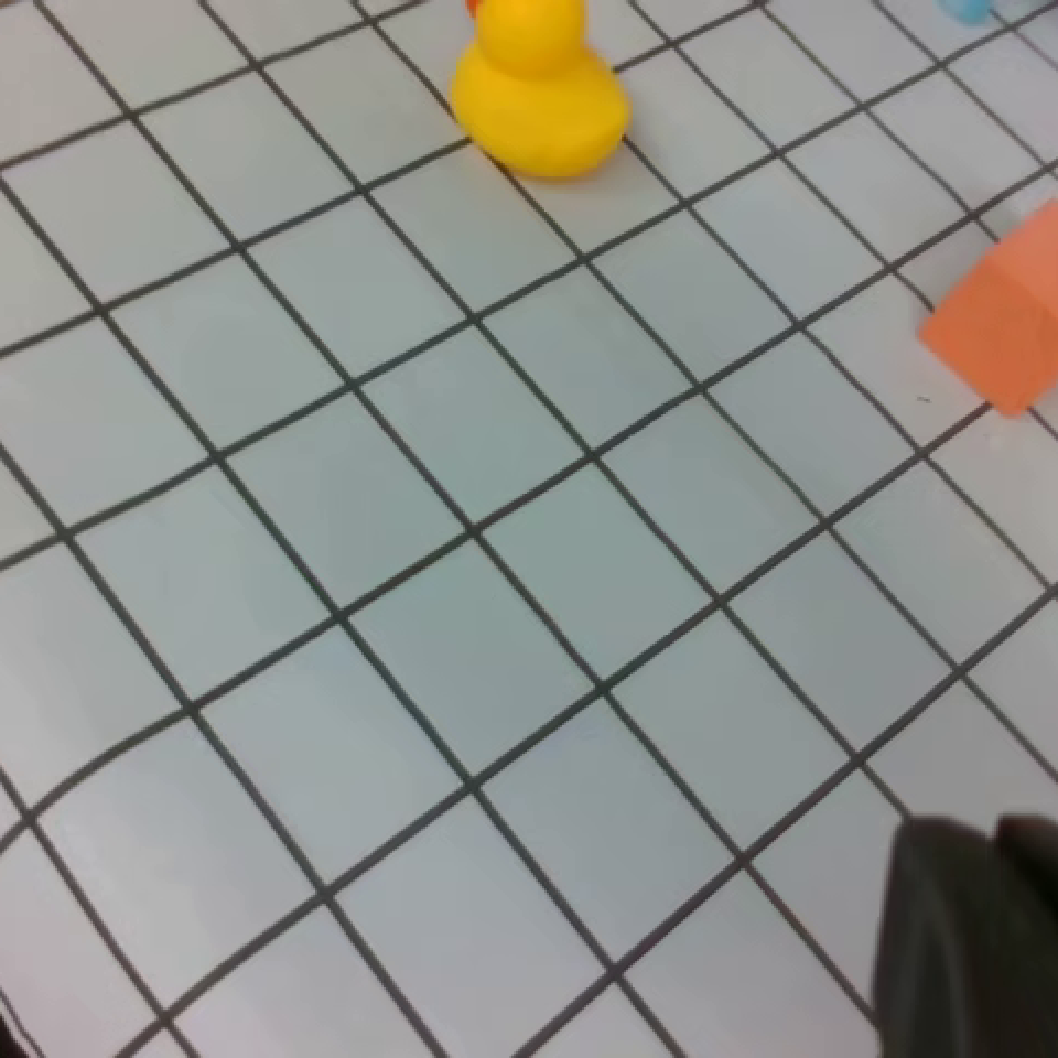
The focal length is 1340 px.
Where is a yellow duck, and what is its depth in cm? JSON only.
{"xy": [538, 91], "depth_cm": 35.7}
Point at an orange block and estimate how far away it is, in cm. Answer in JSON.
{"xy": [1034, 309], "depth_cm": 34.8}
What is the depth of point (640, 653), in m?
0.314
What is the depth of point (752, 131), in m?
0.401
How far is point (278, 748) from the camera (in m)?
0.283
